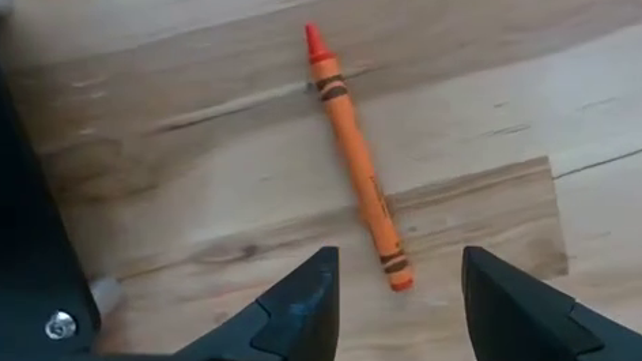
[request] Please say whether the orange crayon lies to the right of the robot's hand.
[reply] no
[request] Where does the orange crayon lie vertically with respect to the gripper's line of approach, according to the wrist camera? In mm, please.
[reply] up 10 millimetres
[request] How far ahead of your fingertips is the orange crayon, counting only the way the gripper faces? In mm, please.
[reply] approx. 41 millimetres
